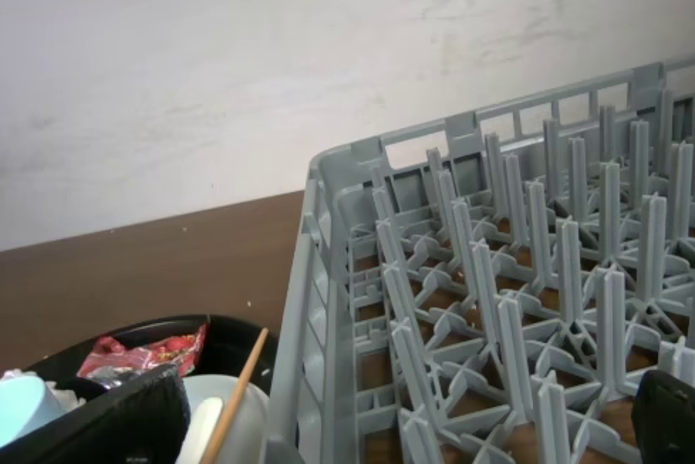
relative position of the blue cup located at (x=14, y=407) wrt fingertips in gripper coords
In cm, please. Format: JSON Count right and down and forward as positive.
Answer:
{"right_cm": -21.5, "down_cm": 12.7, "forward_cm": 11.3}
